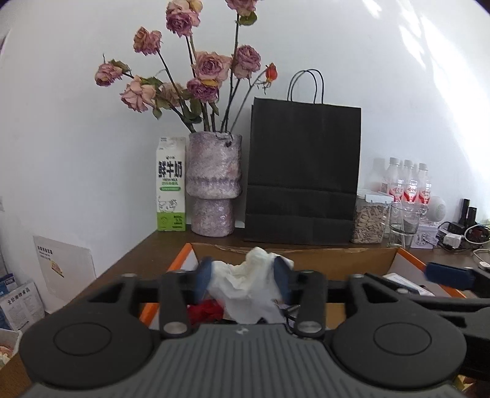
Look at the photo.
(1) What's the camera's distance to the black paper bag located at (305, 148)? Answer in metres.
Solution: 0.480 m
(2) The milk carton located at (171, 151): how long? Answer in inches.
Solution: 9.1 in
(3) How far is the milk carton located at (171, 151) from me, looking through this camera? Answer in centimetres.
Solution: 51.4 cm
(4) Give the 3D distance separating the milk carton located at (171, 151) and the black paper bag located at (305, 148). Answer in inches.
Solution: 12.2 in
